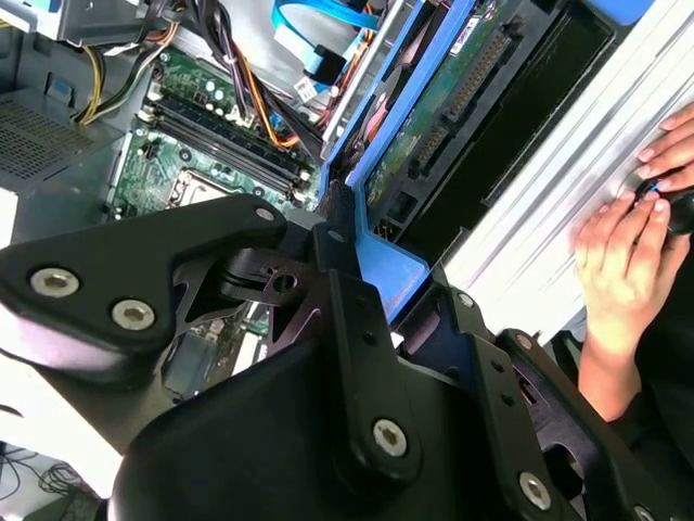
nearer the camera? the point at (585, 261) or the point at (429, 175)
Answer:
the point at (429, 175)
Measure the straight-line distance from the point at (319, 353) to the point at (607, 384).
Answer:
23.4 in
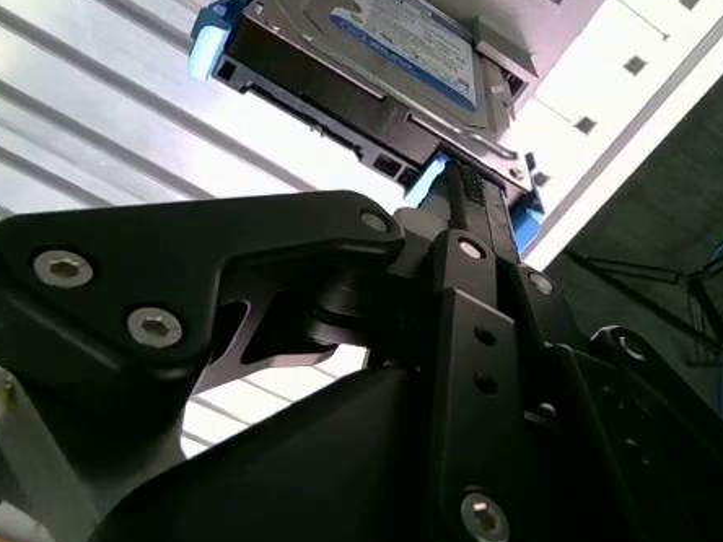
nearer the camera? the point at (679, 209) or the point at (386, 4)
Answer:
the point at (386, 4)
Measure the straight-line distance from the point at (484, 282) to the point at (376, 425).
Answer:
1.7 in
